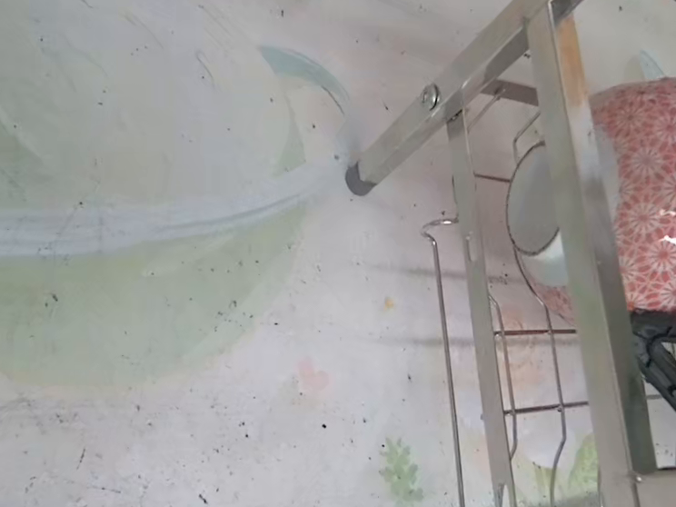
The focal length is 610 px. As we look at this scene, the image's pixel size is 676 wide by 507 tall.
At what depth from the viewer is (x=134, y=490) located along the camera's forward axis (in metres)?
0.245

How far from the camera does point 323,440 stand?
28.6cm

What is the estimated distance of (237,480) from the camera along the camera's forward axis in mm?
263

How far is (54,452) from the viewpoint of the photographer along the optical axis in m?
0.237

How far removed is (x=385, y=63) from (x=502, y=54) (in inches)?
5.87

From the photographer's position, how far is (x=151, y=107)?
298 mm

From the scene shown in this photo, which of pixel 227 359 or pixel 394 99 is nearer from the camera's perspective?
pixel 227 359

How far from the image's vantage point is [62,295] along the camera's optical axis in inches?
10.07

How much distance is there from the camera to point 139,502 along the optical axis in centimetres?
24.4

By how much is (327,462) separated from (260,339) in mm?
63

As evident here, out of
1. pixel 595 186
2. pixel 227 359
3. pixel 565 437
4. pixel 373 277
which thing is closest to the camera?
pixel 595 186

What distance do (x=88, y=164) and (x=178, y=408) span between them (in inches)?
4.12

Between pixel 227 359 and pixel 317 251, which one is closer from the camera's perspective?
pixel 227 359

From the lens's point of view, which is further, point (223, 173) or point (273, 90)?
point (273, 90)

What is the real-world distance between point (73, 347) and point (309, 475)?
0.113 metres

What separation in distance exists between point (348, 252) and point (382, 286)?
2.5 cm

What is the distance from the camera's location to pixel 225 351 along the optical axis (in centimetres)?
27.9

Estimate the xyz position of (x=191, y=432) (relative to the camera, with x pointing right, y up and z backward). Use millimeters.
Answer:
(-61, -72, -261)

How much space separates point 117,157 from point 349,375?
0.141m

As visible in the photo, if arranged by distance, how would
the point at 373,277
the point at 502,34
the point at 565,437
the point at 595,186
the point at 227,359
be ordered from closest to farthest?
the point at 595,186, the point at 502,34, the point at 227,359, the point at 373,277, the point at 565,437

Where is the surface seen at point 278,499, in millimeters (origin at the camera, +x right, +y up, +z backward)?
(-26, -103, -269)

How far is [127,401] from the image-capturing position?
0.254 meters

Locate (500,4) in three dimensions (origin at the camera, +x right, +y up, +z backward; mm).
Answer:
(117, 163, -445)
